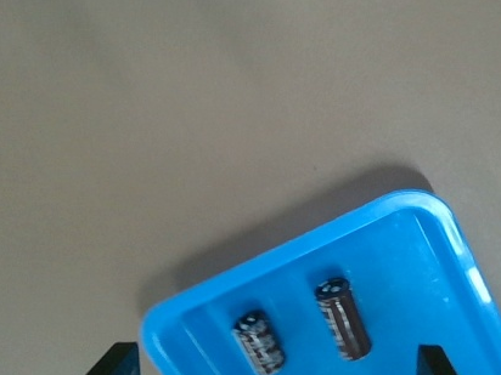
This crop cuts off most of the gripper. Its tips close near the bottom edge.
The capacitor at (335, 299) sits 19.8 centimetres from the gripper's fingertips.
